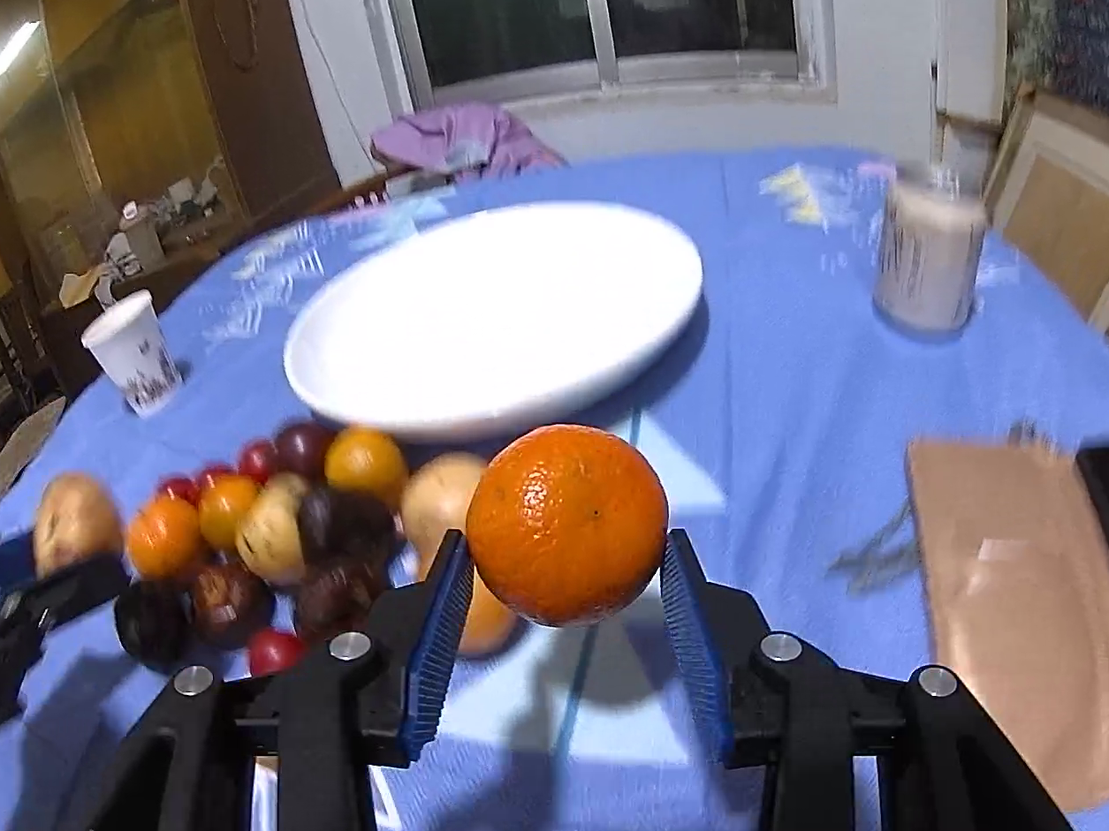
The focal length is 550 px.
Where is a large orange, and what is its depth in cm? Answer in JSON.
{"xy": [566, 519], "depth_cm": 10.8}
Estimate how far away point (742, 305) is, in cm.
32.2
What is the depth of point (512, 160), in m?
1.01
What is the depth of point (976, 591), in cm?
14.7
